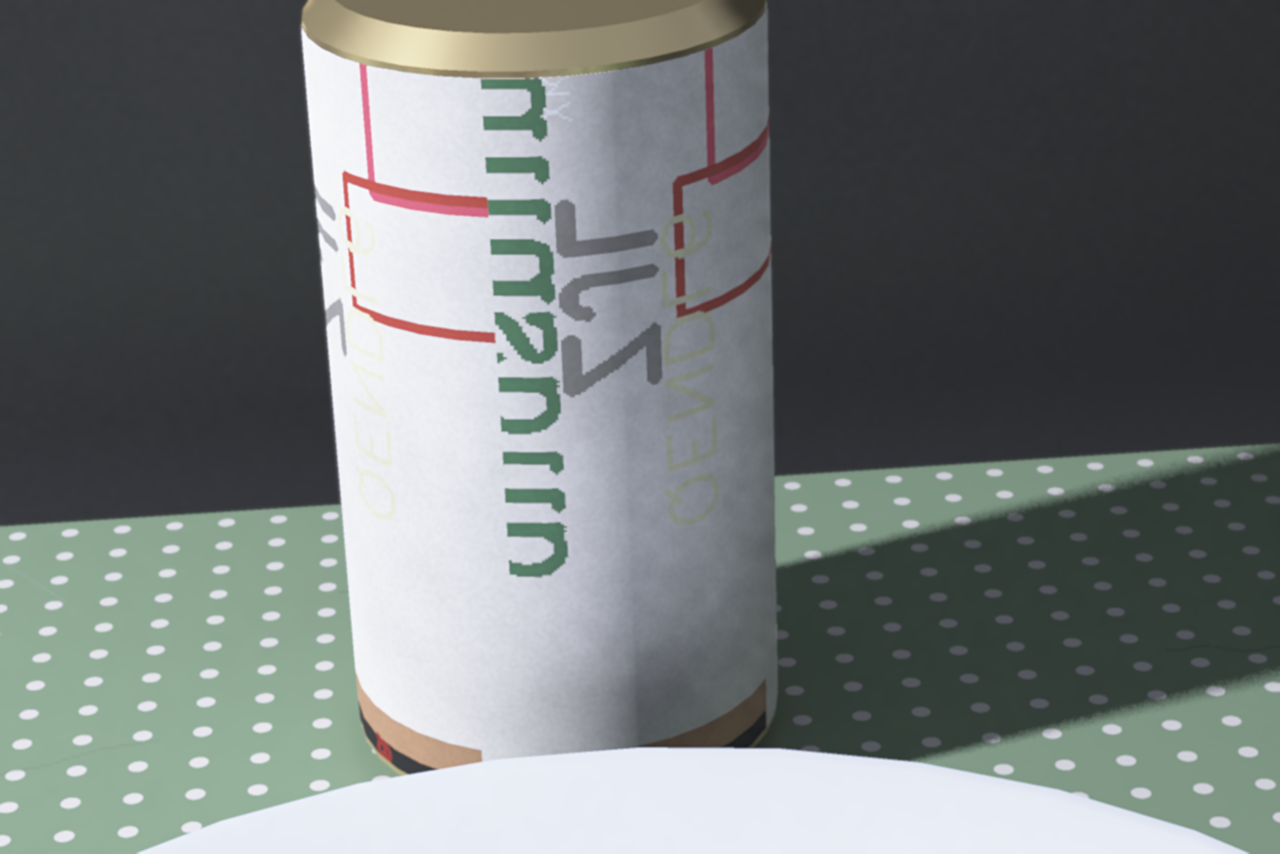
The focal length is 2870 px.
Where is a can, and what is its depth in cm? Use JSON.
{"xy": [550, 370], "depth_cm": 39.6}
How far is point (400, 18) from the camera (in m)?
0.388
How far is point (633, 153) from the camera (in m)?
0.386
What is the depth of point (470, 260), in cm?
39.0
